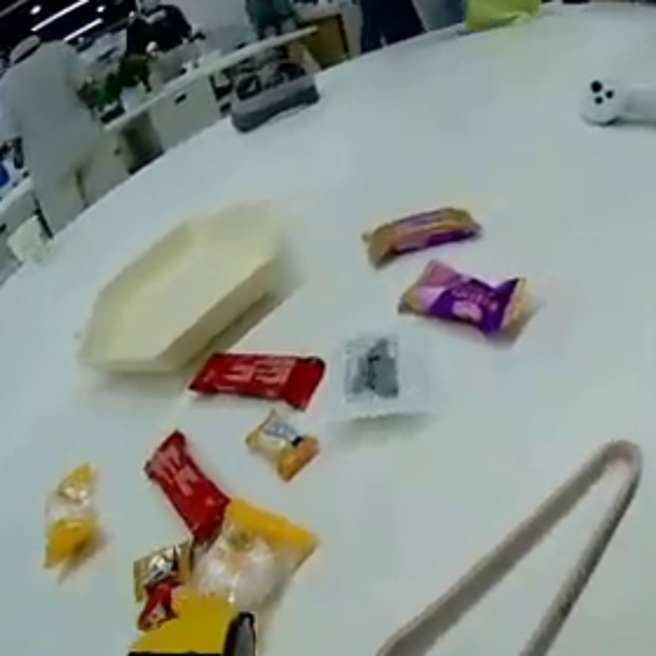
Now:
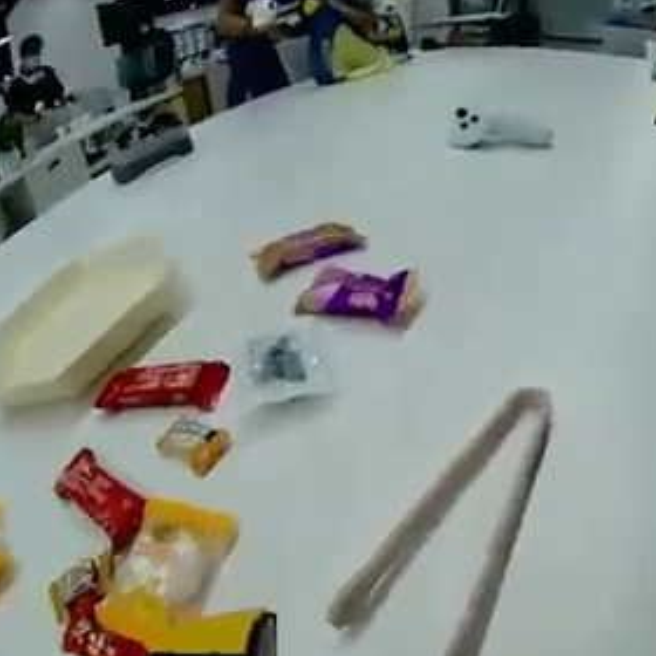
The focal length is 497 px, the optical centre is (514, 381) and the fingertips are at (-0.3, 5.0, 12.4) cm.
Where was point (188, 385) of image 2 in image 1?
[281, 381]
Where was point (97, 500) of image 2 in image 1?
[182, 491]
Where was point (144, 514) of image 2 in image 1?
[225, 514]
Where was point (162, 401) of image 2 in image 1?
[256, 394]
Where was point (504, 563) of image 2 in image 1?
[561, 620]
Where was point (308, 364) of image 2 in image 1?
[402, 377]
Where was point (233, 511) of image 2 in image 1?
[310, 526]
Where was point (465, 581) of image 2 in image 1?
[519, 635]
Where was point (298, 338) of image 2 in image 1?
[397, 343]
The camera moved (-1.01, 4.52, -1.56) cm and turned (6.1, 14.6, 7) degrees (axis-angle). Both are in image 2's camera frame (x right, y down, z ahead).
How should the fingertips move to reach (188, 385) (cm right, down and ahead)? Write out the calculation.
Same point in image 1: (281, 381)
Lens distortion: large, but it mostly cancels out here
Without the rotation = (281, 381) rotated by (-6.1, -14.6, -7) degrees = (104, 482)
Disparity in y = 482 - 385 = 97 px
Pixels from centre = 482 - 381 = 101 px
Depth = (focal length · move down - pixels from centre · move ahead) / disparity = (497 · 4.52 - 101 · (-1.56)) / 97 = (2246.44 - (-157.56)) / 97 = 2404 / 97 = 24.8 cm
Right of the camera ≈ -19.2 cm
Down from the camera ≈ 0.2 cm
From the fingertips = (right, down, depth) - fingertips = (-19.2, 0.2, 24.8) - (-0.3, 5.0, 12.4) = (-18.9, -4.8, 12.4) cm
Between the fingers? no
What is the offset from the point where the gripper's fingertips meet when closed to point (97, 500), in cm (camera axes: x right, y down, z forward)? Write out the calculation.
Same point in image 1: (182, 491)
Lens distortion: large, but it mostly cancels out here
Without the rotation = (182, 491) rotated by (-6.1, -14.6, -7) degrees = (-38, 646)
Disparity in y = 646 - 500 = 146 px
Pixels from centre = 646 - 381 = 265 px
Depth = (focal length · move down - pixels from centre · move ahead) / disparity = (497 · 4.52 - 265 · (-1.56)) / 146 = (2246.44 - (-413.4)) / 146 = 2659.84 / 146 = 18.2 cm
Right of the camera ≈ -21.4 cm
Down from the camera ≈ 6.1 cm
From the fingertips = (right, down, depth) - fingertips = (-21.4, 6.1, 18.2) - (-0.3, 5.0, 12.4) = (-21.1, 1.1, 5.8) cm
Between the fingers? no
